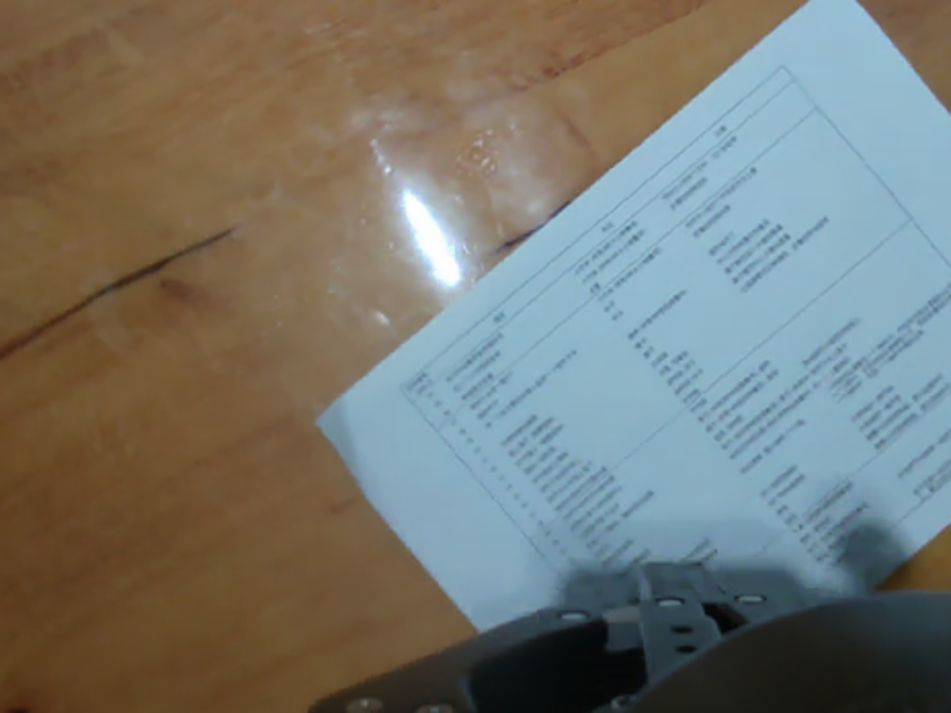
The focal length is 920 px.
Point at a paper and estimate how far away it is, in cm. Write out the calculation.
Location: (798, 330)
Edges: (572, 203), (885, 573)
Apparent size = √((885 − 572)² + (573 − 203)²) = 485 px
Actual size ≈ 21.0 cm
Distance from the camera = focal length × actual size / apparent size = 920 × 21.0 / 485 = 39.8 cm
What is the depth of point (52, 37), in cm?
39.7
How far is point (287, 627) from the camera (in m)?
0.40
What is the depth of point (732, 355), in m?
0.40
